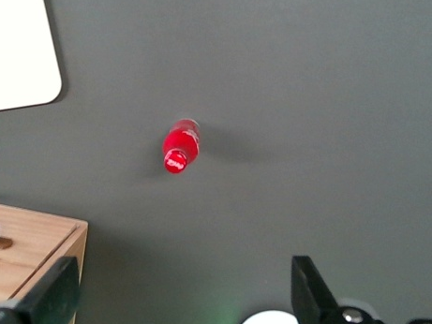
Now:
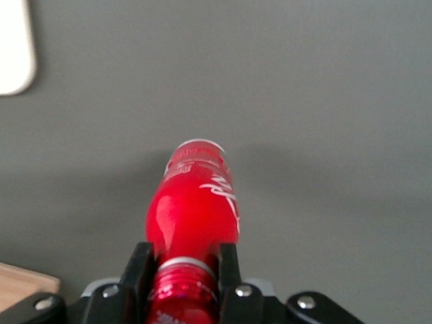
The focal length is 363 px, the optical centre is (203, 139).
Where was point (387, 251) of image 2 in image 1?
[299, 182]
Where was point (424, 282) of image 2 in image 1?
[328, 202]
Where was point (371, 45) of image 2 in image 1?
[267, 47]
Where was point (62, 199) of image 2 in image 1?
[81, 166]
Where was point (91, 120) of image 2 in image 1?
[95, 112]
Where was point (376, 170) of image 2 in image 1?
[283, 128]
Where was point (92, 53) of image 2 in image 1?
[92, 70]
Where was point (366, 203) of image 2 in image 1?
[280, 151]
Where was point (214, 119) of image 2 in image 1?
[172, 104]
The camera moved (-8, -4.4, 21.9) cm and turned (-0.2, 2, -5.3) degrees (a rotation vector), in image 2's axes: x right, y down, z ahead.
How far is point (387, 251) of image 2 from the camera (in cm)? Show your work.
In image 1: (299, 182)
Lens distortion: small
Without the rotation = (299, 182) rotated by (0.2, -2, 5.3) degrees = (281, 188)
Disparity in x = 281 - 387 = -106 px
Pixels from centre = 281 - 203 = 78 px
Depth = (focal length * move right - pixels from centre * move ahead) / disparity = (363 * (-8) - 78 * 21.9) / (-106) = (-2904 - 1708.2) / (-106) = -4612.2 / (-106) = 43.5 cm
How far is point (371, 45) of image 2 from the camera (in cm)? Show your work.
In image 1: (267, 47)
Lens distortion: small
Without the rotation = (267, 47) rotated by (0.2, -2, 5.3) degrees = (262, 52)
Disparity in x = 262 - 371 = -109 px
Pixels from centre = 262 - 203 = 59 px
Depth = (focal length * move right - pixels from centre * move ahead) / disparity = (363 * (-8) - 59 * 21.9) / (-109) = (-2904 - 1292.1) / (-109) = -4196.1 / (-109) = 38.5 cm
